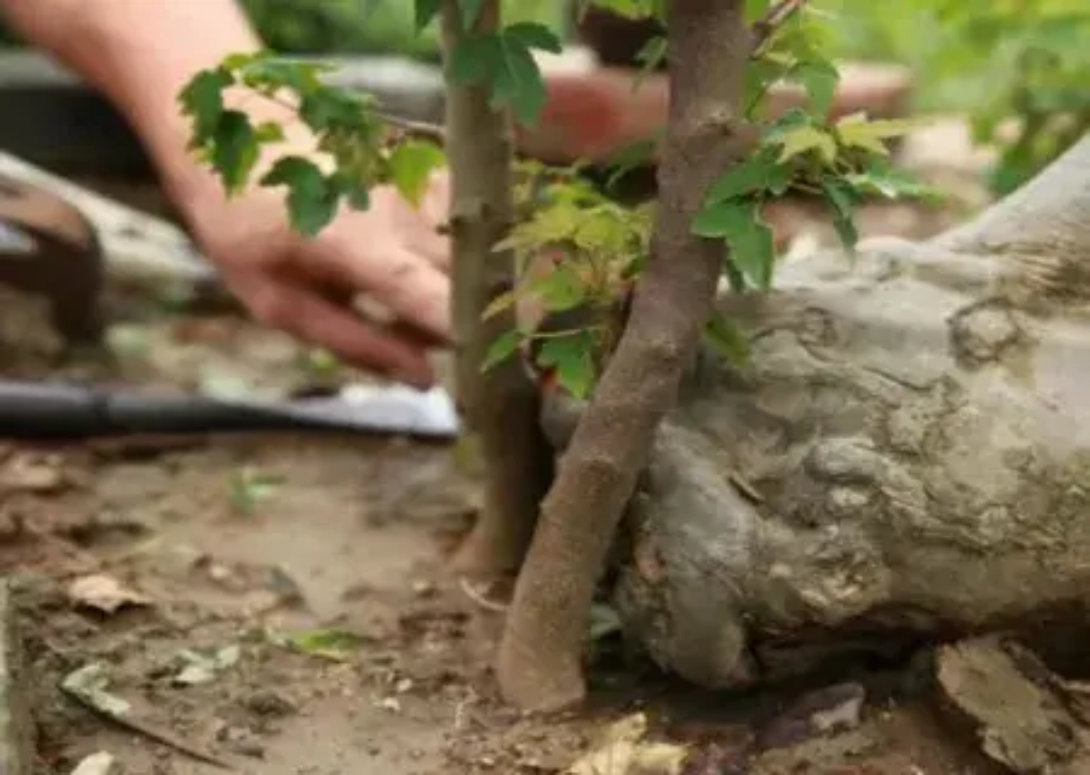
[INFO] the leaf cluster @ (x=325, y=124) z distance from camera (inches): 31.3
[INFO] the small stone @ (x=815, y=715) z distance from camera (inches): 29.5
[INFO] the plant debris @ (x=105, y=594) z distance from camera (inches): 33.1
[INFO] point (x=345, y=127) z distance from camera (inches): 31.6
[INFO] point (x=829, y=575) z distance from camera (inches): 28.7
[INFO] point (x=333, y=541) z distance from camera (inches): 36.6
